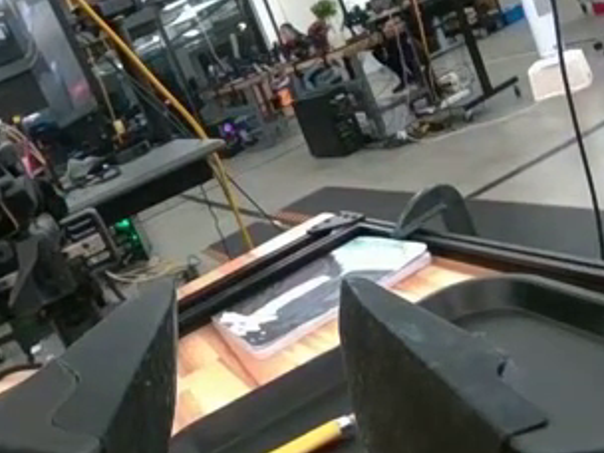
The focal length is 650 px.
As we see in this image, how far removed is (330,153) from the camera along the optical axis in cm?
530.4

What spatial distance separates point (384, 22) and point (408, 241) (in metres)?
4.431

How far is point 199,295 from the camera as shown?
0.829m

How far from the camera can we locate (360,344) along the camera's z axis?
0.315 feet

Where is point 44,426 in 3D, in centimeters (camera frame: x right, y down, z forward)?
(-2.4, 1.9, 5.9)

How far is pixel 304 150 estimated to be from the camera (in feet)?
18.930

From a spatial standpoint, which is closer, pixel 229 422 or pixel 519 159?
pixel 229 422

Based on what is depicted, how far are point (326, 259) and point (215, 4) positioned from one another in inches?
201.27

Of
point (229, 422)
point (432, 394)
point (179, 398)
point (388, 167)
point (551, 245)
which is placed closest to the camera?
point (432, 394)

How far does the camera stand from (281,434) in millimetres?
513

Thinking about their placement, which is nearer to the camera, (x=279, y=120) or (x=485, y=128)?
(x=485, y=128)

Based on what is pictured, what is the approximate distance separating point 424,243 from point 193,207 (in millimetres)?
4202

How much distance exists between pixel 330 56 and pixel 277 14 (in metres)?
0.856

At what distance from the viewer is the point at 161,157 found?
1.340 metres

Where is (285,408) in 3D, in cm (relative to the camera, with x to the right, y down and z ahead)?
(-1.6, 14.8, 53.8)

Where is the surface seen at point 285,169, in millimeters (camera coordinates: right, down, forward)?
(-158, -475, 5401)

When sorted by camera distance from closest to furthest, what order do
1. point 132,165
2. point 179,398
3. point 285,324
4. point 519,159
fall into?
point 179,398
point 285,324
point 132,165
point 519,159

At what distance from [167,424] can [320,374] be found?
0.472m

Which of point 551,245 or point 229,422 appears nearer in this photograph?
point 229,422

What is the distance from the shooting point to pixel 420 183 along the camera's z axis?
386.5 cm

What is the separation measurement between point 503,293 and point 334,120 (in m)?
4.620

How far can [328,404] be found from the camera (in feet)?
1.743

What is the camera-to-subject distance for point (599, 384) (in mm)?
454
